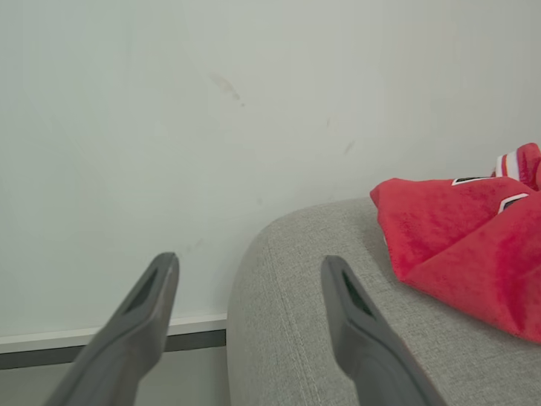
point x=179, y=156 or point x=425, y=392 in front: Point x=425, y=392.
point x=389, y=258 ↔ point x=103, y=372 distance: 21.5 cm.
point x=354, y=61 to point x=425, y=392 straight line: 44.4 cm.
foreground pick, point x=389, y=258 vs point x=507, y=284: Point x=507, y=284.
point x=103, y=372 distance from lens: 6.3 cm.
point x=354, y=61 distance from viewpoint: 45.1 cm.
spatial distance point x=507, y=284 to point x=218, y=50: 36.0 cm.
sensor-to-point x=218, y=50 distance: 41.7 cm.
